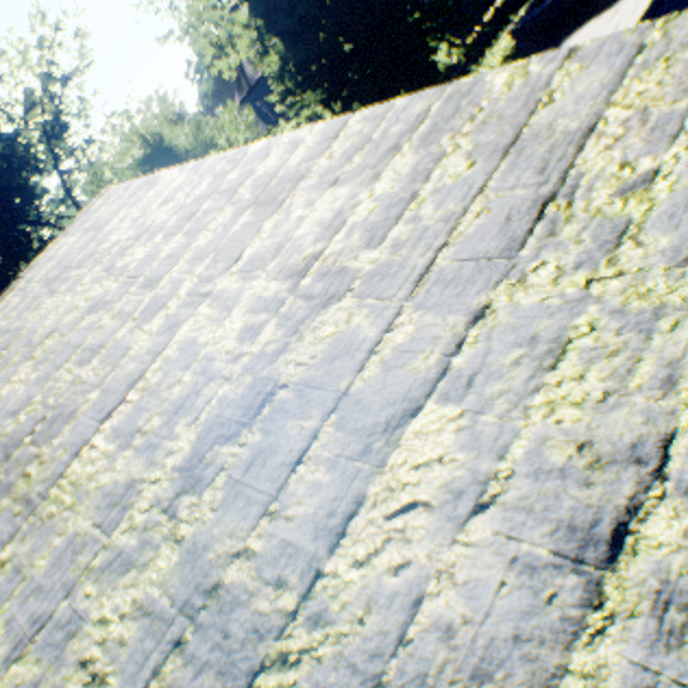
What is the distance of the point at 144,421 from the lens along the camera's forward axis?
355cm

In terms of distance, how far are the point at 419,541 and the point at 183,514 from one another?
1101mm

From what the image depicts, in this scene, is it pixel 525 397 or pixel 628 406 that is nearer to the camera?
pixel 628 406

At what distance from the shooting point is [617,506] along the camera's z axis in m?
1.92

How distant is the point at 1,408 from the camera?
16.2ft

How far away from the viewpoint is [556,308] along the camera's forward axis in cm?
251

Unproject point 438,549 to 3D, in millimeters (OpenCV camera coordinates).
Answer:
(240, 563, 2101)

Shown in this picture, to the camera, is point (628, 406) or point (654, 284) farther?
point (654, 284)

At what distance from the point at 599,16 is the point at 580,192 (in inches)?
763

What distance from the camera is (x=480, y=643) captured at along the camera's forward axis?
186 centimetres

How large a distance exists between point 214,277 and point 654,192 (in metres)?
2.53

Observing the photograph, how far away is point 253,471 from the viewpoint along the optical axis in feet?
9.13

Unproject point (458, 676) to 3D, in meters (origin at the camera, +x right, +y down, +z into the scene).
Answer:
(0.25, 0.78, 1.83)

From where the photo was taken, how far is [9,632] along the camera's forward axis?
9.62 ft

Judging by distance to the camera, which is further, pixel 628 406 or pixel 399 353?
pixel 399 353

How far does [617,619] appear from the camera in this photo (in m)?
1.74

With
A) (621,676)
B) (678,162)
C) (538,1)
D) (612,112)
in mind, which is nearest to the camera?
(621,676)

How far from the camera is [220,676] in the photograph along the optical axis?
219cm

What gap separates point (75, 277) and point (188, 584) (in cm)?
447

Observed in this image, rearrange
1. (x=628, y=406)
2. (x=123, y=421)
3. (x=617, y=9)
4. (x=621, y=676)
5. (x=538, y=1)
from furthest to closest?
(x=538, y=1) > (x=617, y=9) > (x=123, y=421) > (x=628, y=406) > (x=621, y=676)

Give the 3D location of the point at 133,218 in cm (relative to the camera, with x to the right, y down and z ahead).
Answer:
(-206, -123, 648)

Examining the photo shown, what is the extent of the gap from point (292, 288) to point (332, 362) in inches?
30.4

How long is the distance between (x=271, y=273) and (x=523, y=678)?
2572 mm
